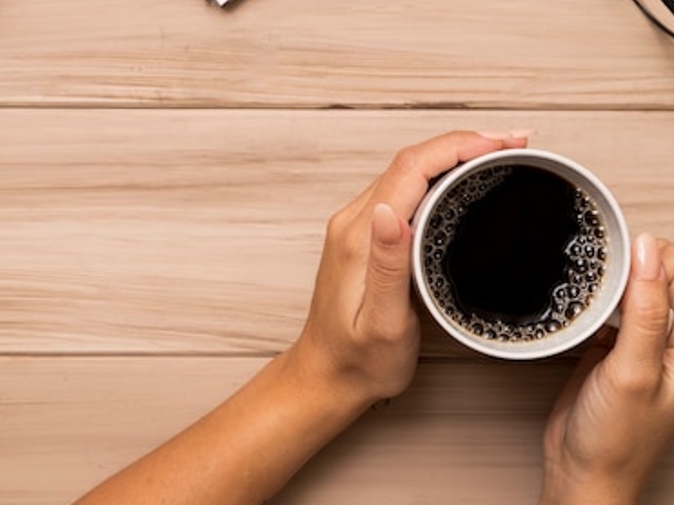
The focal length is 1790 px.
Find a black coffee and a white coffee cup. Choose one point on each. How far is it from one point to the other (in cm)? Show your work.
Black coffee: pixel (515, 253), depth ≈ 72.1 cm
White coffee cup: pixel (536, 335), depth ≈ 70.9 cm
Difference in the image plane ≈ 3.3 cm
Depth difference = 72.1 − 70.9 = 1.2 cm
Distance = √(difference in the image plane² + depth difference²) = √(3.3² + 1.2²) = 3.5 cm
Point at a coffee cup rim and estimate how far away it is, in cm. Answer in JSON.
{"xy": [604, 291], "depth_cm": 69.6}
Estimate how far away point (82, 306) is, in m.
0.806
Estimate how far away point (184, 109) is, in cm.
80.7
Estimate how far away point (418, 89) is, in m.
0.806
